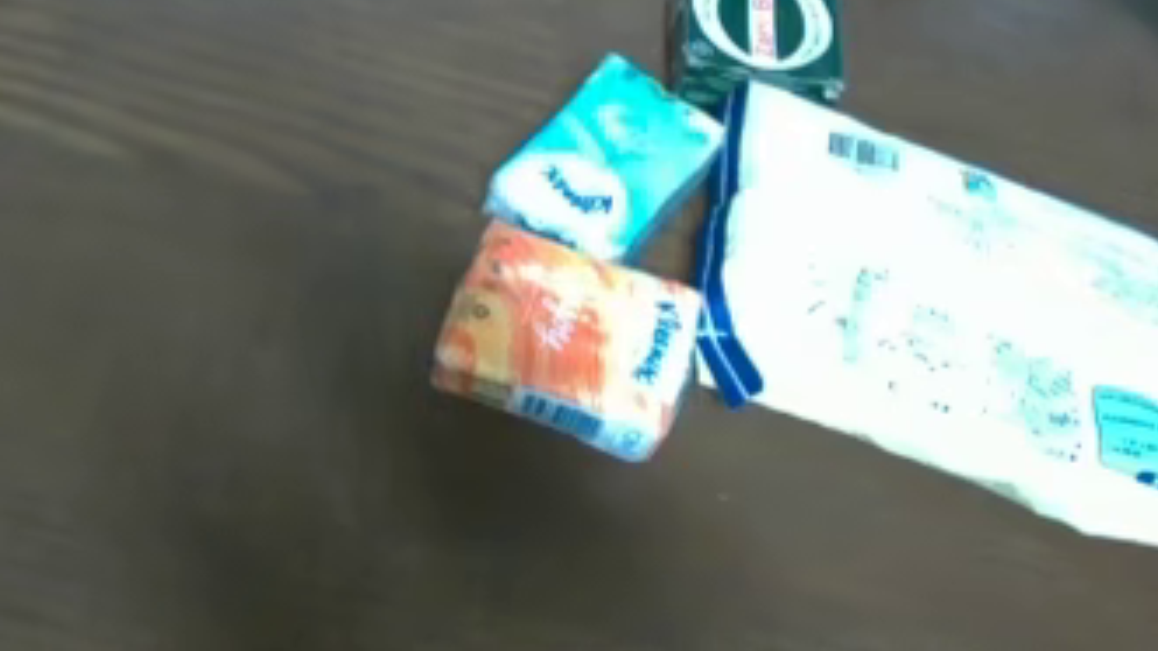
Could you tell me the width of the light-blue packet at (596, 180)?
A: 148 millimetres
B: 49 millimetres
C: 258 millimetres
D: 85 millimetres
B
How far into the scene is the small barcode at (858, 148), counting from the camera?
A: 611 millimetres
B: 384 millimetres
B
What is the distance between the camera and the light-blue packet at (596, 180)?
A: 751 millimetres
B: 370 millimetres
B
